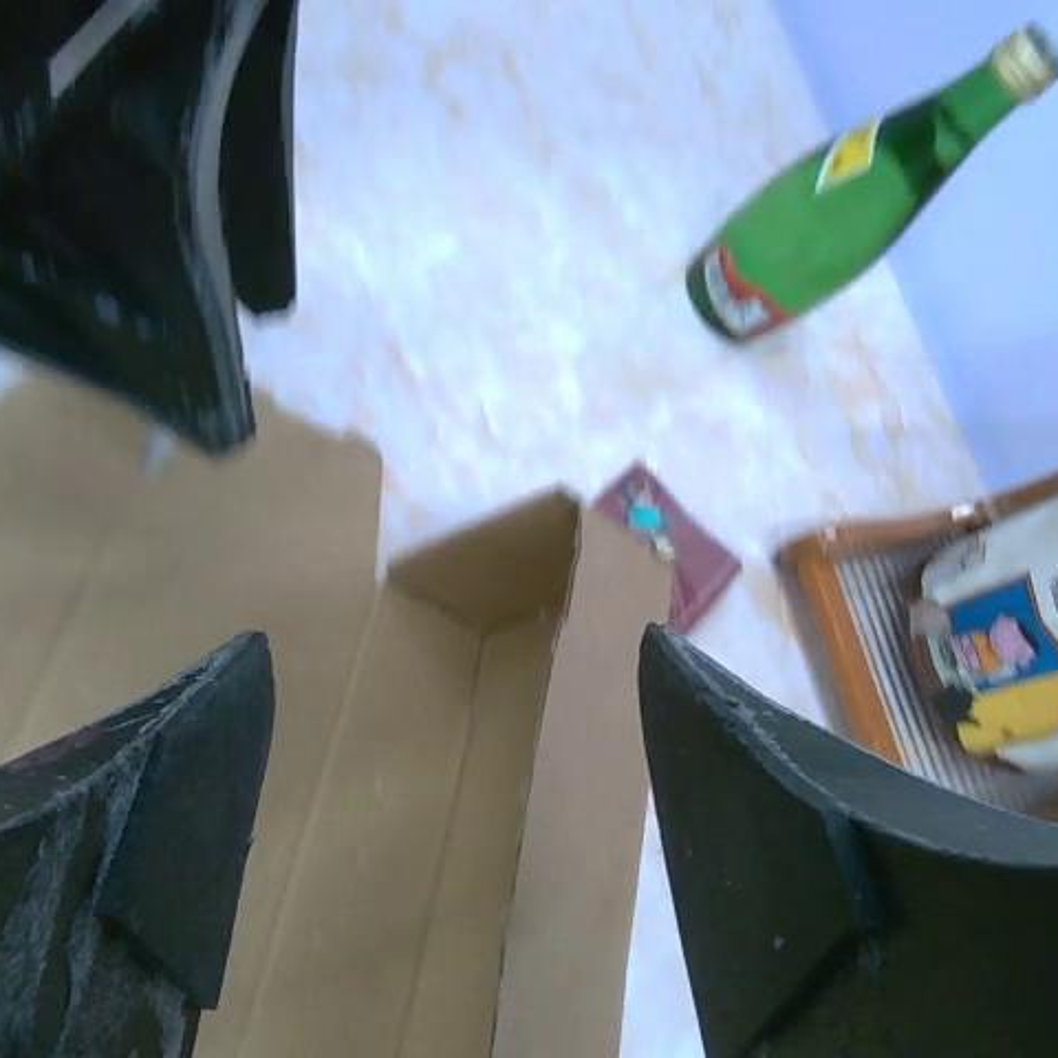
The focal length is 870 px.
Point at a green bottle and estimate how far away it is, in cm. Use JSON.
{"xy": [829, 214], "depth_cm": 41.0}
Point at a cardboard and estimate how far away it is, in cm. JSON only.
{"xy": [439, 891], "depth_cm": 29.1}
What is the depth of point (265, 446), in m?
0.315
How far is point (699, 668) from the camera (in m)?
0.123
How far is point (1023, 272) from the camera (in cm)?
56.0
